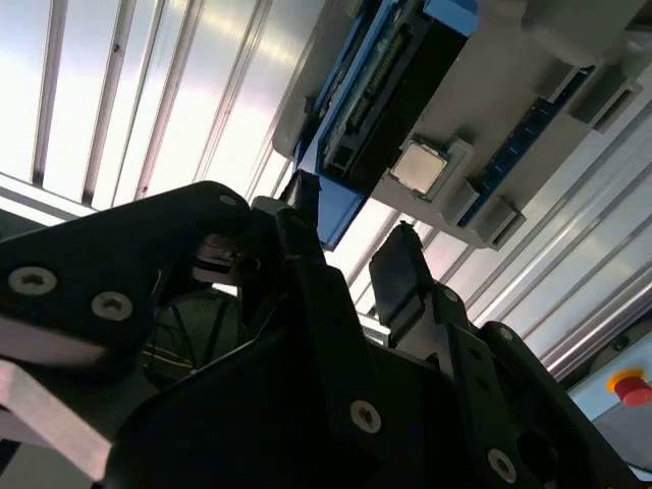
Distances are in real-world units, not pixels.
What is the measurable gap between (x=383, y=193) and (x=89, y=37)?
238 millimetres

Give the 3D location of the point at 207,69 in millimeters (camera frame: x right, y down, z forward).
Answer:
(-83, -123, 285)

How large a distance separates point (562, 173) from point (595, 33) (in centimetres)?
21.0

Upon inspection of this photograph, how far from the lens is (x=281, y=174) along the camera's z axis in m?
0.328

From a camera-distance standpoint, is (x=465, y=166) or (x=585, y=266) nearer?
(x=465, y=166)

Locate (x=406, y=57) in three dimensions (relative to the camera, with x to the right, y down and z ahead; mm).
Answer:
(28, -62, 135)

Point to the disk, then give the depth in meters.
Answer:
(377, 80), 0.141 meters

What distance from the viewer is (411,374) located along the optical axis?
0.088 meters

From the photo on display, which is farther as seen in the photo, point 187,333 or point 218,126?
point 187,333

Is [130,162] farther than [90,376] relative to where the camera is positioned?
Yes

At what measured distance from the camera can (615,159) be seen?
317 millimetres

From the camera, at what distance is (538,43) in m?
0.147

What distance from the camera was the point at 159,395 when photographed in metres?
0.061

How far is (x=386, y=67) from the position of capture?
0.454 feet

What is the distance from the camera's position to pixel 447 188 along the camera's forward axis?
12.41 inches

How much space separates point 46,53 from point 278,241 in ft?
0.935

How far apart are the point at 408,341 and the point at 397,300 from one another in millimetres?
16

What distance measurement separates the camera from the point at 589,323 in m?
0.414
